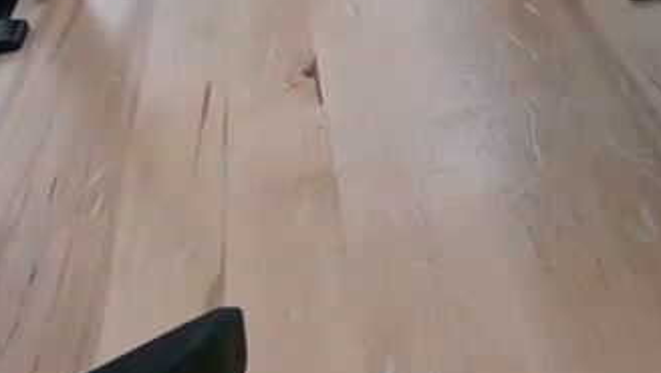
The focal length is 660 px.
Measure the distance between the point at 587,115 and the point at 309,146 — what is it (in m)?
0.112

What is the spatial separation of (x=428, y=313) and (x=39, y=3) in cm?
36.2

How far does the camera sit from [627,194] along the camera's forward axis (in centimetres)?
21.3

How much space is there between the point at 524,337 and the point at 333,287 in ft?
0.214

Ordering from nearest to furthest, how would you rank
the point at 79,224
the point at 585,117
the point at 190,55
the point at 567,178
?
the point at 567,178
the point at 585,117
the point at 79,224
the point at 190,55

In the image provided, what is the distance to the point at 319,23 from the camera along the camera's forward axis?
34.6 centimetres

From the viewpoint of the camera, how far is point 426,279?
210mm

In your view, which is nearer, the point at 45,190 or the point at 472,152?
the point at 472,152

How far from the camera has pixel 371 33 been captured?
0.326 m

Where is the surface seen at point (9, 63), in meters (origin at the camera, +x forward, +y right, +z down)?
(0.395, -0.179, -0.068)

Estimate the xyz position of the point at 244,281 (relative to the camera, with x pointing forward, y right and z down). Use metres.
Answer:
(0.229, -0.029, 0.033)

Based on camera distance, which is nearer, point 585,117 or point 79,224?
point 585,117

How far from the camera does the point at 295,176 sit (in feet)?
0.862

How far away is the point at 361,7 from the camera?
348mm

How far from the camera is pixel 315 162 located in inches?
10.47

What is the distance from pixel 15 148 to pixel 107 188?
70 mm

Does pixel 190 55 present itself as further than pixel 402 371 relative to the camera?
Yes

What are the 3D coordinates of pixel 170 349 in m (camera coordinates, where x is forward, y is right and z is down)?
(0.087, -0.021, 0.021)

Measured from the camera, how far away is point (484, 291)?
200 millimetres

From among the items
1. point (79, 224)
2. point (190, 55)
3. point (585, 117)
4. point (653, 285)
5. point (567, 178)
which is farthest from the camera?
point (190, 55)

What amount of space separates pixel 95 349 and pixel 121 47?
0.669ft

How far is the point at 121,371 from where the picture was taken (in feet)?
0.266

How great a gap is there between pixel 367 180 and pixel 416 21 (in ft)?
0.369
